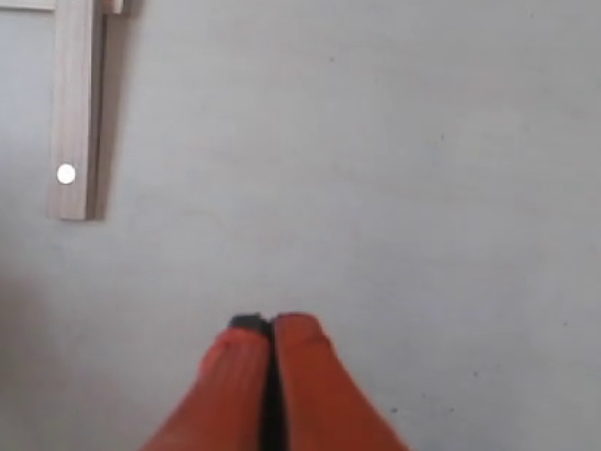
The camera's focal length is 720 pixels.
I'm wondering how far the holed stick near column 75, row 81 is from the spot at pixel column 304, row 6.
0.093 meters.

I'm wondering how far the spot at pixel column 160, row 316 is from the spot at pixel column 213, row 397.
0.190 meters.

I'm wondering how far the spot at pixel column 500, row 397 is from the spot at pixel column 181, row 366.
0.113 meters.

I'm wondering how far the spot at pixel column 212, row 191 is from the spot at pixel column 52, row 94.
0.081 meters.

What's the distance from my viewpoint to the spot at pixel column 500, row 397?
0.243 meters.

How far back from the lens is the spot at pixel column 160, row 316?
0.275 meters.

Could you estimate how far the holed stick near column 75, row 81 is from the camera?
0.276 meters.

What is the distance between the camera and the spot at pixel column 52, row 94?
0.290 meters.

